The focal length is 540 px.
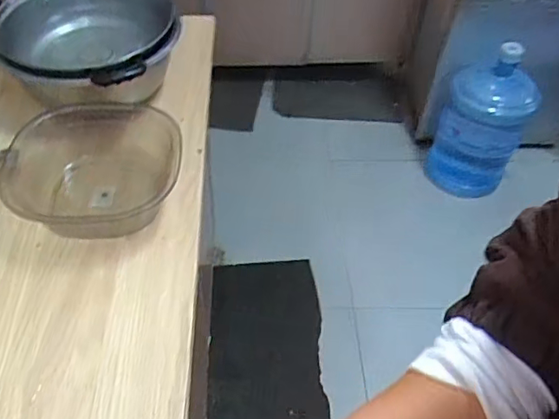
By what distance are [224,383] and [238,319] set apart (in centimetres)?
16.1

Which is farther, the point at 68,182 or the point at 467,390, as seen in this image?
the point at 68,182

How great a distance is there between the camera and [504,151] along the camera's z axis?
1712 mm

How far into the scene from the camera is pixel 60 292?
60.6 cm

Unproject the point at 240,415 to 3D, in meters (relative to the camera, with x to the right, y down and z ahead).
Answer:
(-0.089, 0.464, 1.208)

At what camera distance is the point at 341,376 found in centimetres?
142.8

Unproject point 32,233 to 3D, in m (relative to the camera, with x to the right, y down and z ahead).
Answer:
(-0.314, 0.030, 0.667)

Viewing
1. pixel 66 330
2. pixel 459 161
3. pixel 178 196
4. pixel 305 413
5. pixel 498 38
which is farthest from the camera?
pixel 459 161

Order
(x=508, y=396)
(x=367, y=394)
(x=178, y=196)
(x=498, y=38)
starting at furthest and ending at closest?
(x=498, y=38) → (x=367, y=394) → (x=178, y=196) → (x=508, y=396)

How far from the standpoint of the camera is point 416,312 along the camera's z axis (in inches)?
57.34

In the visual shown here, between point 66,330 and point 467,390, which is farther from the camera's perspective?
point 66,330

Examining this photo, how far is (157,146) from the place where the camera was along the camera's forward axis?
721 millimetres

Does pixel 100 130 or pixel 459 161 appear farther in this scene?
pixel 459 161

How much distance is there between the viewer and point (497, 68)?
1.510 metres

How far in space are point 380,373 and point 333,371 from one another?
12.5 cm

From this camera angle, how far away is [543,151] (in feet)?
6.038

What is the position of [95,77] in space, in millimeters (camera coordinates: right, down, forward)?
(-256, -184, 737)

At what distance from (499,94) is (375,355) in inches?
31.72

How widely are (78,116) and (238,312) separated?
0.730 meters

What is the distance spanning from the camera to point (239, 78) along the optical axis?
1993mm

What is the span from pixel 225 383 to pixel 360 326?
0.405 m

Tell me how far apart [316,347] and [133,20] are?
865mm

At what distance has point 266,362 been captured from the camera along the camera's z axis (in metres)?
1.270
